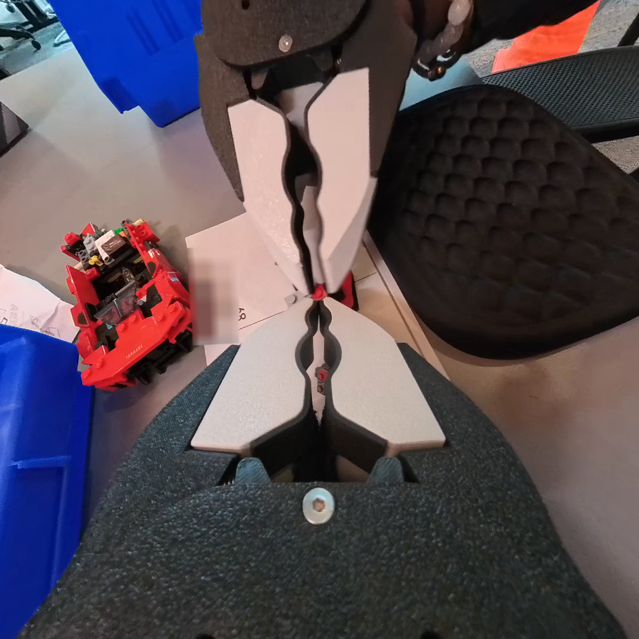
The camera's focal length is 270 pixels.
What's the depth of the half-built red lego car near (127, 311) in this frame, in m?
about 0.157 m
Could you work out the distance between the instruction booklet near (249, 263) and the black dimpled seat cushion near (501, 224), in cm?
about 15.4 cm
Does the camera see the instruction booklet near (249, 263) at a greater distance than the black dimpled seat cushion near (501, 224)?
yes
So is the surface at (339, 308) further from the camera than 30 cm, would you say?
no
